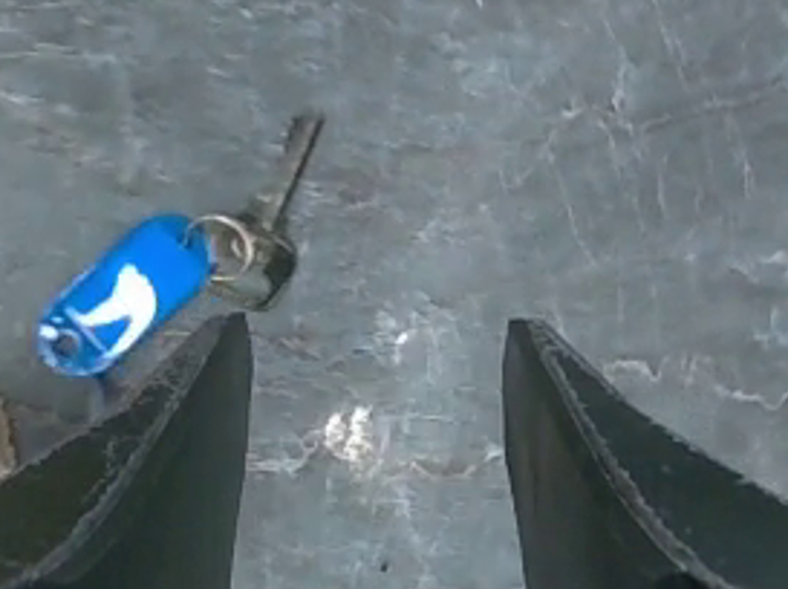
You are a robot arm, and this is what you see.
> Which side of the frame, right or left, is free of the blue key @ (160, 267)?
right
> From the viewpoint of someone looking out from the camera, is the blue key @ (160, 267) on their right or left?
left
